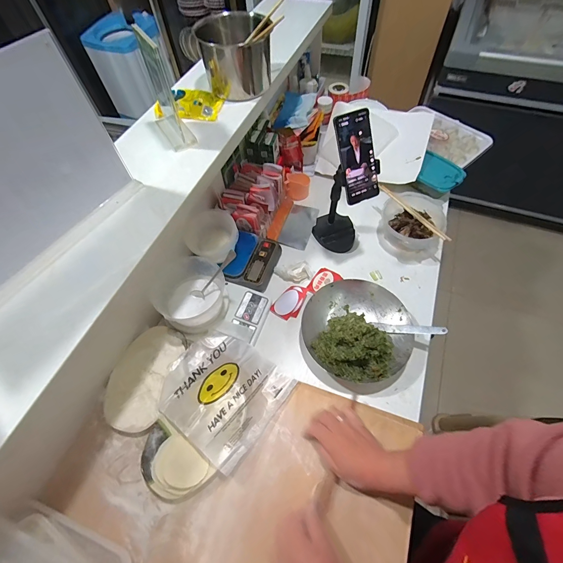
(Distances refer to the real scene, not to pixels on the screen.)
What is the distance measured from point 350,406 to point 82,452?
48.8cm

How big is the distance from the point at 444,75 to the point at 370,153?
1.101 meters

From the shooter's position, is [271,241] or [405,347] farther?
[271,241]

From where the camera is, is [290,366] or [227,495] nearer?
[227,495]

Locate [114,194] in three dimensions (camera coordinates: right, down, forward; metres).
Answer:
(-0.271, -0.141, 0.493)

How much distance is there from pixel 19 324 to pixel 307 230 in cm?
62.0

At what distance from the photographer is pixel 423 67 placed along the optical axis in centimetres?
160.5

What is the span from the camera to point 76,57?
76.84 inches

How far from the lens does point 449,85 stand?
4.329ft

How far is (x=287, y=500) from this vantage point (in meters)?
0.495

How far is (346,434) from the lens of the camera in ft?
1.625

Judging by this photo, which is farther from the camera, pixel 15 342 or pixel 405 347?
pixel 405 347

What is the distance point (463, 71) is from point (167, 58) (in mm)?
1709

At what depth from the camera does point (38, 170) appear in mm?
399

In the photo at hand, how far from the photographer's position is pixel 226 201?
30.74 inches

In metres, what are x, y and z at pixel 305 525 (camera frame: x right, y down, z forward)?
(0.034, 0.350, 0.434)

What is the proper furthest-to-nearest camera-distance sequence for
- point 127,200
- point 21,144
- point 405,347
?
1. point 405,347
2. point 127,200
3. point 21,144

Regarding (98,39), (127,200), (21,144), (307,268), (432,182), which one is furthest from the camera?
(98,39)

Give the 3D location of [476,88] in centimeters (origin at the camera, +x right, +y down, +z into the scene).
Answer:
(84.9, -84.0, 132.0)

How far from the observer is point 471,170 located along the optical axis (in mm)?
2102

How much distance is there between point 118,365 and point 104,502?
222mm

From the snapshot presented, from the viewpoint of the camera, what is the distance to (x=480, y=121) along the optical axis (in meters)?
1.505

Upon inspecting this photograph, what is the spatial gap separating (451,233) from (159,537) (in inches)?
75.27
